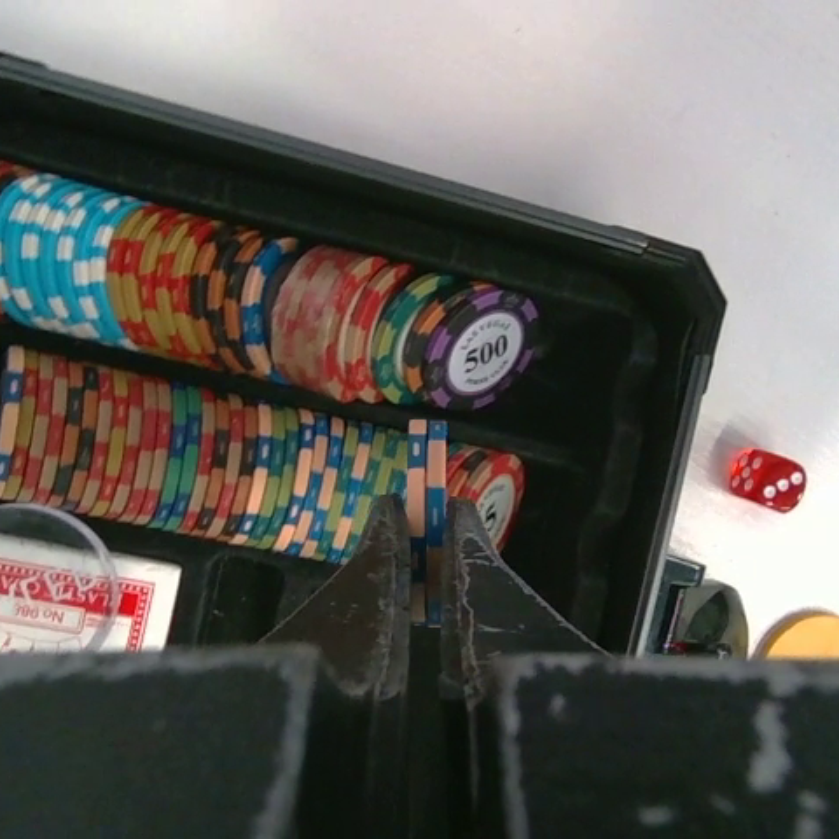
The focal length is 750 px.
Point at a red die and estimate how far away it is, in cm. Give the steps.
Pixel: (766, 476)
Edge pixels: (731, 464), (802, 492)
Span in pixels = √((802 − 731)² + (492 − 464)²) = 76 px
Physical span ≈ 2.4 cm
Depth = focal length × physical span ÷ span in pixels = 750 × 2.4 ÷ 76 = 23.7 cm
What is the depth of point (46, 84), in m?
0.170
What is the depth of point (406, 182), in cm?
18.6
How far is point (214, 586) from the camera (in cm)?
21.6
